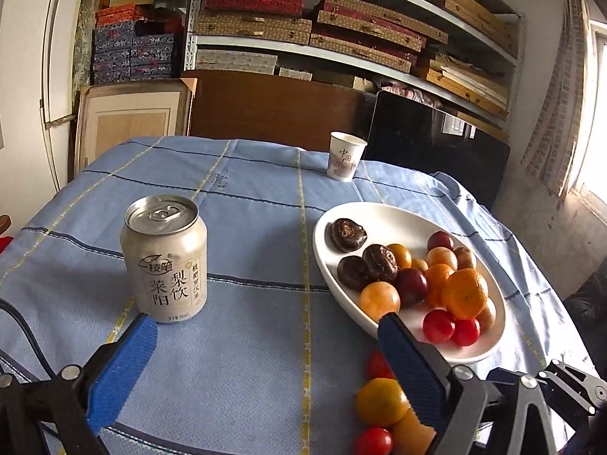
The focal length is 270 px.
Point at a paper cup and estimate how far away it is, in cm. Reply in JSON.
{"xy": [348, 148], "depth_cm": 46.2}
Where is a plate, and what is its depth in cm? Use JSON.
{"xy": [386, 223], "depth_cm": 35.7}
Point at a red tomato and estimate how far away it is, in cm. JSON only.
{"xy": [375, 442], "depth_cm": 12.6}
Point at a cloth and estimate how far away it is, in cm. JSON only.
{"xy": [205, 438], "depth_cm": 13.8}
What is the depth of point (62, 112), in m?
0.999
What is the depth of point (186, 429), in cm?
14.1
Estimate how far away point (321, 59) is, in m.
1.152
